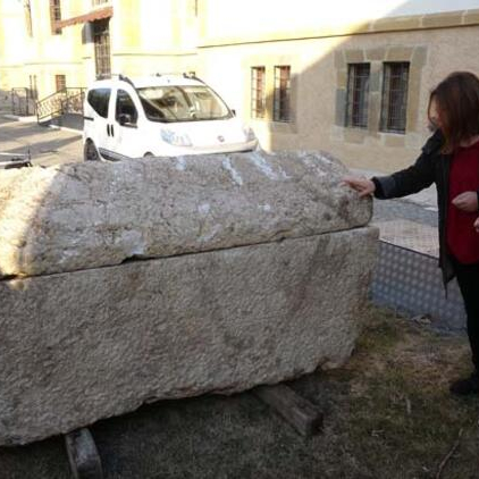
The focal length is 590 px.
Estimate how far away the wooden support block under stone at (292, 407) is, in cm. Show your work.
Endpoints: (263, 386), (317, 433)
True size: about 33.8 cm
Apparent size = sqrt((317 - 263)^2 + (433 - 386)^2) = 72 px
Depth = focal length * true size / apparent size = 590 * 33.8 / 72 = 277.0 cm
